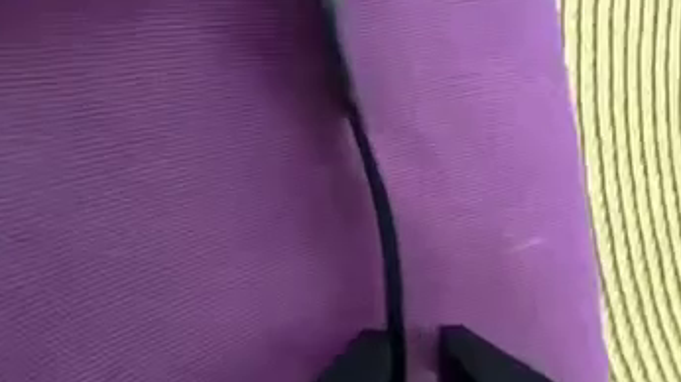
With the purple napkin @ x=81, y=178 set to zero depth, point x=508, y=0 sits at 28 millimeters.
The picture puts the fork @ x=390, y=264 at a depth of 110 millimeters.
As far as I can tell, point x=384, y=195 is 110 millimeters from the camera.
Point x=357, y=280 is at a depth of 109 millimeters.
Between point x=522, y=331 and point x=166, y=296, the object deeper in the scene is point x=522, y=331.
